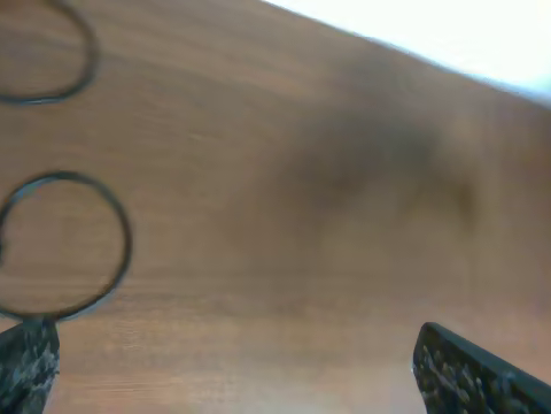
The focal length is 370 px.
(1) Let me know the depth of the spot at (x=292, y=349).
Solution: 39.3 centimeters or so.
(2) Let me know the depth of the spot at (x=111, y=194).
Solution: 35.0 centimeters or so.
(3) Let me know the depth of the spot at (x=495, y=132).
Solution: 69.2 centimeters or so.
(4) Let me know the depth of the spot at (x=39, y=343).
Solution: 8.1 centimeters or so.
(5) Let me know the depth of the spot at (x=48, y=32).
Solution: 36.6 centimeters or so.
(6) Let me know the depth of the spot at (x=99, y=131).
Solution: 36.2 centimeters or so.
